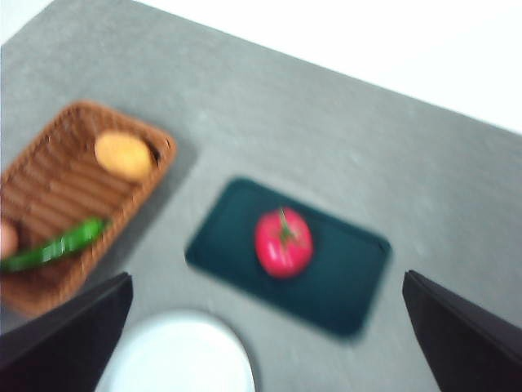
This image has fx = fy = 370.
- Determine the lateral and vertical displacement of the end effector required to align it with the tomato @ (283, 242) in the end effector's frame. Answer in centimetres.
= 2.0 right, then 15.0 down
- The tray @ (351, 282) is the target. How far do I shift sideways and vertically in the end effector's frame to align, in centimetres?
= 11.5 right, then 22.3 down
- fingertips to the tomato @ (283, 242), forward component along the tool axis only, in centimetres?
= 30.5
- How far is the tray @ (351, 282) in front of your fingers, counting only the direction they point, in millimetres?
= 325
